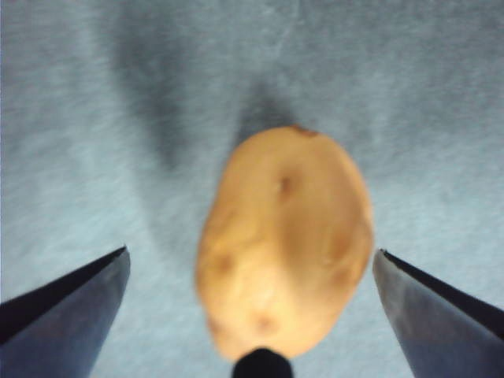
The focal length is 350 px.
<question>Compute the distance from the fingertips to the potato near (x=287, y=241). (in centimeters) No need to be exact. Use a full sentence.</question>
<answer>The Euclidean distance from the gripper fingertips to the potato near (x=287, y=241) is 2 cm.</answer>
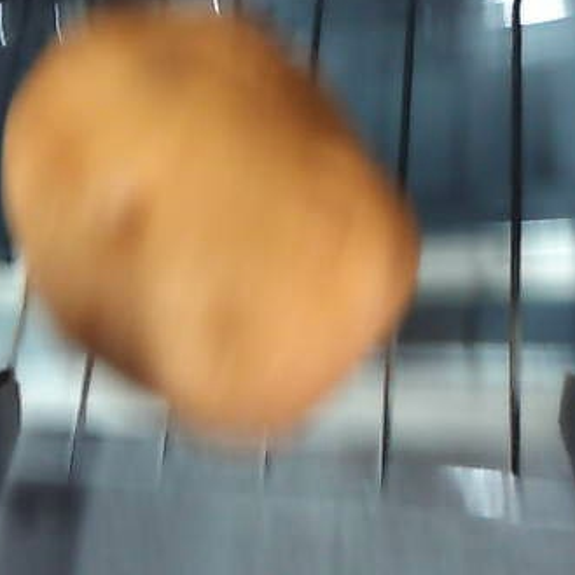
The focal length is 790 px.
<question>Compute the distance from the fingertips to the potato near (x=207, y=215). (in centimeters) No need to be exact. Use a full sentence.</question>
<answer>The Euclidean distance from the gripper fingertips to the potato near (x=207, y=215) is 4 cm.</answer>
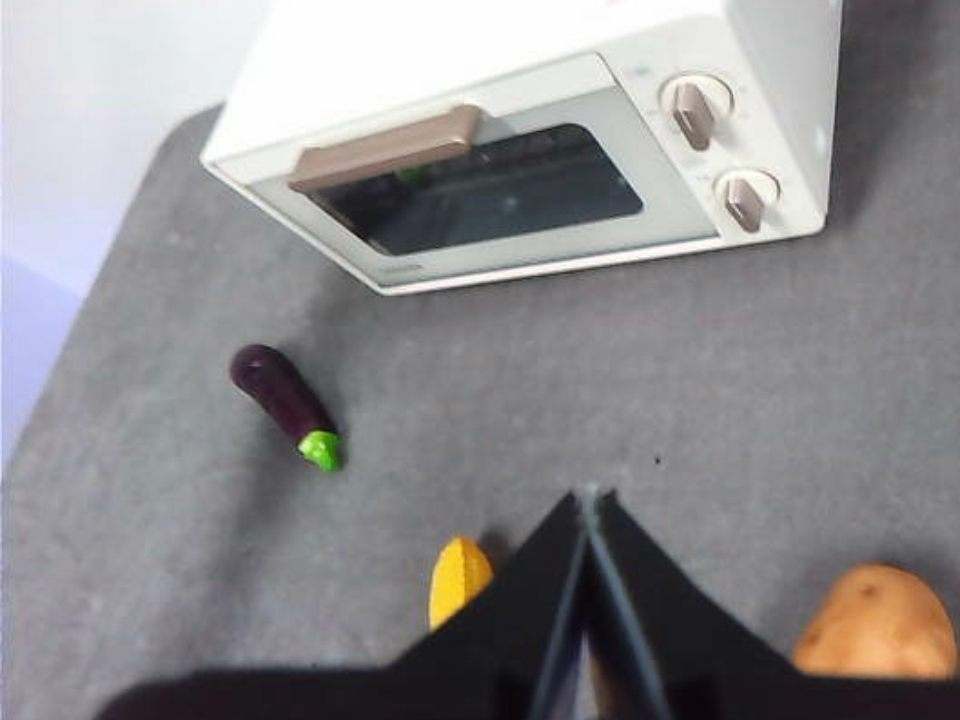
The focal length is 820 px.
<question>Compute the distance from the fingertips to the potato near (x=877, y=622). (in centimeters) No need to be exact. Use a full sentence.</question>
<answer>The Euclidean distance from the gripper fingertips to the potato near (x=877, y=622) is 27 cm.</answer>
